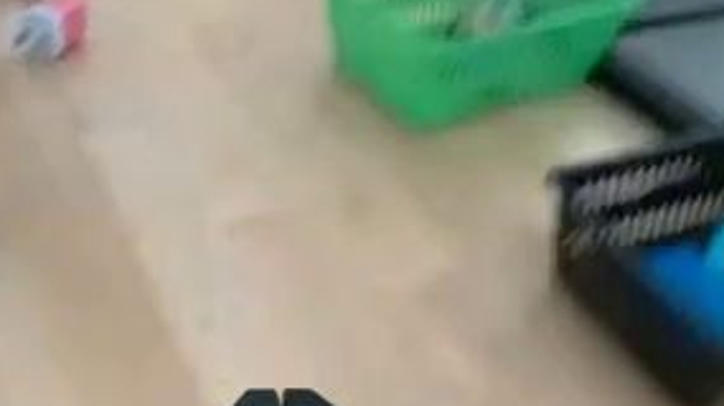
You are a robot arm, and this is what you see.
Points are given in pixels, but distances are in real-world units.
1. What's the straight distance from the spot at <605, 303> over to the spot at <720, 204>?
10.3 cm.
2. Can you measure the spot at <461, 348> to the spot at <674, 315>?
8.1 cm.
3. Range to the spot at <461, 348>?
35.6 cm.
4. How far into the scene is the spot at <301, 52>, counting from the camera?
53.6 cm.
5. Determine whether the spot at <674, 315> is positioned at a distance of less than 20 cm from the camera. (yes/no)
No.
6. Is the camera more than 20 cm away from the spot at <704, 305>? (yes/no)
Yes.
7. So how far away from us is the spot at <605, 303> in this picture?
35.7 cm.
